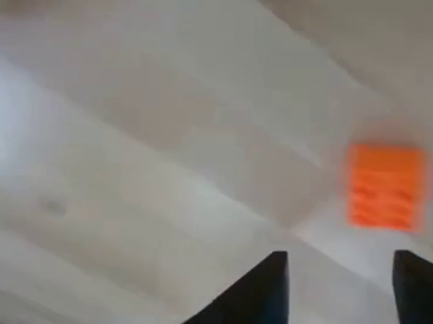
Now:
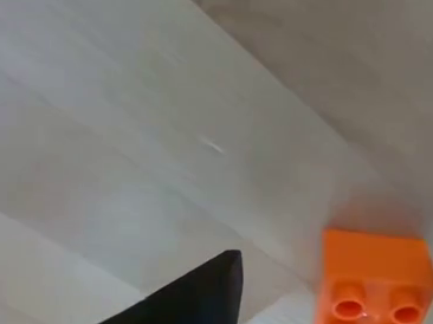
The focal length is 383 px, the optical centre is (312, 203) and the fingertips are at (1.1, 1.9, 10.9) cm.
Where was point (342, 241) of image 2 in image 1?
[363, 153]
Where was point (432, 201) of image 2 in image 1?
[420, 118]
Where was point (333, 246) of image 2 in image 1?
[357, 156]
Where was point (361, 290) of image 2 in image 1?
[377, 184]
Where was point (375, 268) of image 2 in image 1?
[386, 169]
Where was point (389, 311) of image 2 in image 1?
[397, 197]
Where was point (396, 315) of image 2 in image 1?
[401, 199]
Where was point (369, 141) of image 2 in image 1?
[377, 81]
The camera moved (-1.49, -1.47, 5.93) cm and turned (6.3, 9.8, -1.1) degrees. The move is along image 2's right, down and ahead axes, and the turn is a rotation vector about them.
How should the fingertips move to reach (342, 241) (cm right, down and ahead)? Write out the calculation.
Match in image 1: (363, 153)
Lens distortion: small
Without the rotation = (363, 153) rotated by (-6.3, -9.8, 1.1) degrees = (298, 196)
Disparity in y = 196 - 241 = -45 px
Pixels from centre = 196 - 203 = -7 px
Depth = (focal length * move down - pixels from centre * move ahead) / disparity = (383 * (-1.47) - (-7) * 5.93) / (-45) = (-563.01 - (-41.51)) / (-45) = -521.5 / (-45) = 11.6 cm
Right of the camera = (x - centre x) * depth / focal length = (342 - 312) * 11.6 / 383 = 0.9 cm
Down from the camera = (y - centre y) * depth / focal length = (241 - 203) * 11.6 / 383 = 1.2 cm
From the fingertips = (right, down, depth) - fingertips = (0.9, 1.2, 11.6) - (1.1, 1.9, 10.9) = (-0.2, -0.7, 0.7) cm
Would closing now pinch that exact spot? maybe
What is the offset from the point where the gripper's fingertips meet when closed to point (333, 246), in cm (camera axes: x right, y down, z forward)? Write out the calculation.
Match in image 1: (357, 156)
Lens distortion: small
Without the rotation = (357, 156) rotated by (-6.3, -9.8, 1.1) degrees = (292, 199)
Disparity in y = 199 - 246 = -47 px
Pixels from centre = 199 - 203 = -4 px
Depth = (focal length * move down - pixels from centre * move ahead) / disparity = (383 * (-1.47) - (-4) * 5.93) / (-47) = (-563.01 - (-23.72)) / (-47) = -539.29 / (-47) = 11.5 cm
Right of the camera = (x - centre x) * depth / focal length = (333 - 312) * 11.5 / 383 = 0.6 cm
Down from the camera = (y - centre y) * depth / focal length = (246 - 203) * 11.5 / 383 = 1.3 cm
From the fingertips = (right, down, depth) - fingertips = (0.6, 1.3, 11.5) - (1.1, 1.9, 10.9) = (-0.5, -0.6, 0.6) cm
Would closing now pinch that exact spot? maybe
